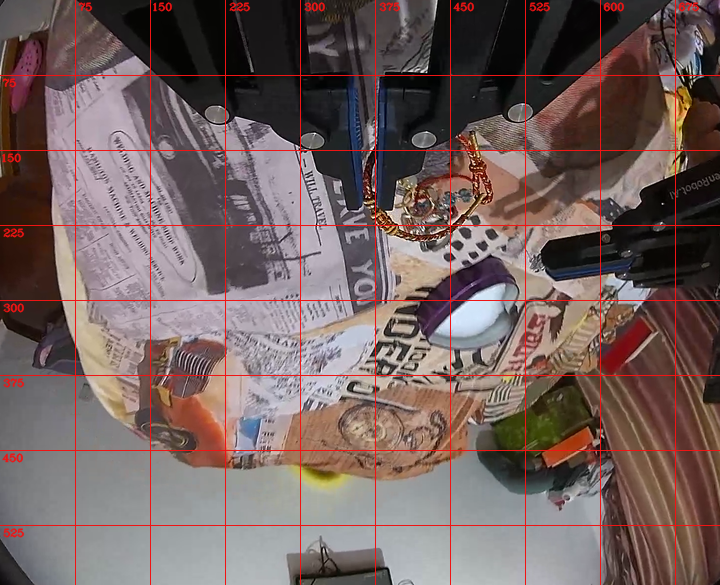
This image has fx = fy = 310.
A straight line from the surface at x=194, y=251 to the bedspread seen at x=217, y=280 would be 3.0 cm long.
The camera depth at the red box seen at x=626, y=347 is 87.6 cm.
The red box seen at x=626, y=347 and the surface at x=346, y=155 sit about 136.7 cm from each other.
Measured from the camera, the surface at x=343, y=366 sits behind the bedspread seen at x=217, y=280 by 12.6 cm.
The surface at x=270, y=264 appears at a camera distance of 21.6 cm.
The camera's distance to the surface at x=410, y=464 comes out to 59.4 cm.
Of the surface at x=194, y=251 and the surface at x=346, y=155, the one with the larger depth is the surface at x=194, y=251.
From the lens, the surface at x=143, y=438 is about 49.2 cm away.
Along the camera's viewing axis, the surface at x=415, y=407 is 55.1 cm out.
